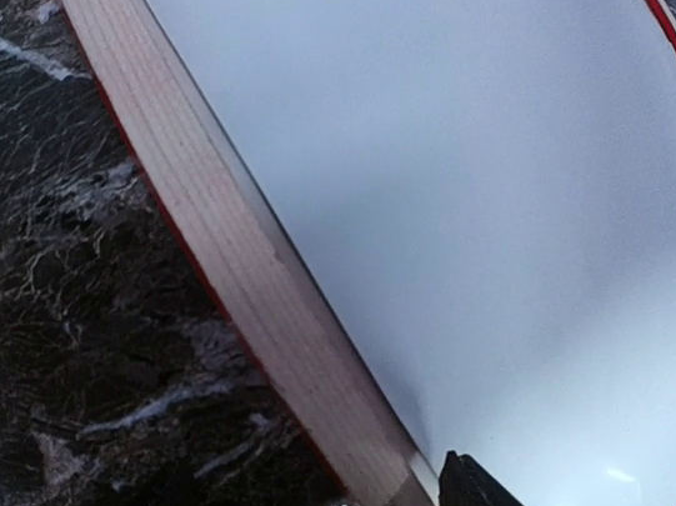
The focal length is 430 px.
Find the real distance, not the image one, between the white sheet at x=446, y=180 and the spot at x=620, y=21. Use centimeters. 19.5
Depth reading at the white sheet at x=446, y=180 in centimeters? 12.9
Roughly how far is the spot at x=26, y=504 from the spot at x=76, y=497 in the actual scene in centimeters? 1.5
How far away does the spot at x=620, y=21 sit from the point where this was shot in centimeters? 19.7
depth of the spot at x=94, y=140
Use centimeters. 9.5
